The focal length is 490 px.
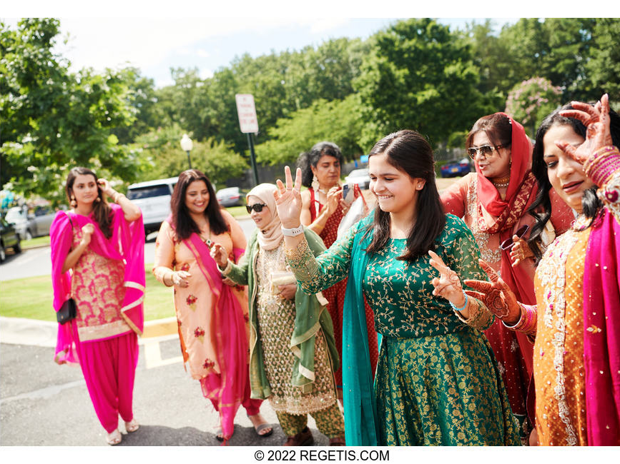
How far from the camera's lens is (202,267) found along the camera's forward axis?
3.49 m

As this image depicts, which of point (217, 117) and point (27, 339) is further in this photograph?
point (217, 117)

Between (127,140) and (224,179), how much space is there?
18.8m

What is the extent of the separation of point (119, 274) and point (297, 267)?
7.68 feet

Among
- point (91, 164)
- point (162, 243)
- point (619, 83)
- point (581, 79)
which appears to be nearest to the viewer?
point (162, 243)

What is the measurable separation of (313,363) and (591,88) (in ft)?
110

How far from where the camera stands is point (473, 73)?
24601mm

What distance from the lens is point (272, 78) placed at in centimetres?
4115

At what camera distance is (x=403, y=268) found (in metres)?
1.91

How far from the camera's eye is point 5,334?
250 inches

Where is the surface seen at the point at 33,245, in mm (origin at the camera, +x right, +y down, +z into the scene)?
(-9530, 480, 17050)

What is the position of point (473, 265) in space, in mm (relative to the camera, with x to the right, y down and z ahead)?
(644, 131, 1913)

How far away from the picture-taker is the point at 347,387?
2.09 metres

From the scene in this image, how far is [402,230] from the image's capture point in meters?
2.02

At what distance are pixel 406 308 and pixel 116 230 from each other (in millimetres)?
2707

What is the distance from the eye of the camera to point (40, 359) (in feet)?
18.1

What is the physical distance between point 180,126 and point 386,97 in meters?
24.2

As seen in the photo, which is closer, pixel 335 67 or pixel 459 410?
pixel 459 410

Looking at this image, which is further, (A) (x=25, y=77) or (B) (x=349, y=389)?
(A) (x=25, y=77)

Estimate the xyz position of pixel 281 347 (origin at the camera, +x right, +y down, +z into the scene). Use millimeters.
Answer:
(-178, 719, 3044)

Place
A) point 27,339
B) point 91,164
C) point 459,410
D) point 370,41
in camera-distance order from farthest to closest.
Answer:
point 370,41 > point 91,164 > point 27,339 > point 459,410

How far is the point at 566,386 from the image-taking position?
1555 millimetres

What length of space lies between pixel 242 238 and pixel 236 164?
88.9 ft
